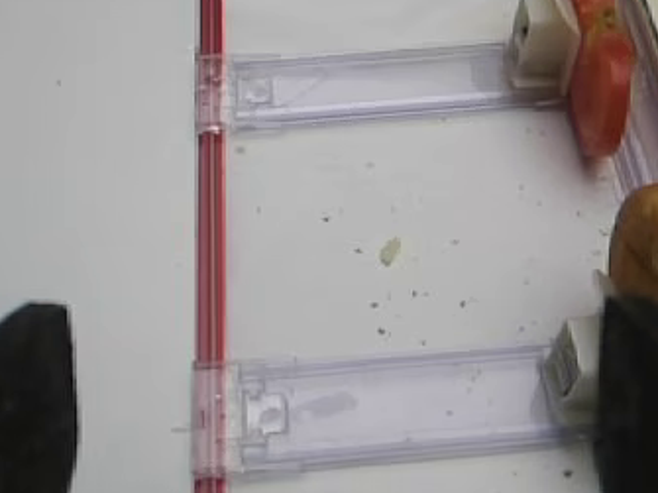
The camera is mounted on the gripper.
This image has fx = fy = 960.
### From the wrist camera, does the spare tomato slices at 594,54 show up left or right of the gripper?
right

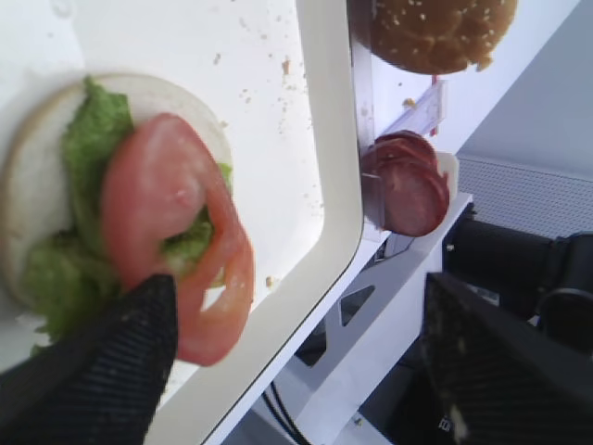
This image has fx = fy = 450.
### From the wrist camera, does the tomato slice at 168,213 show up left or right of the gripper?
left

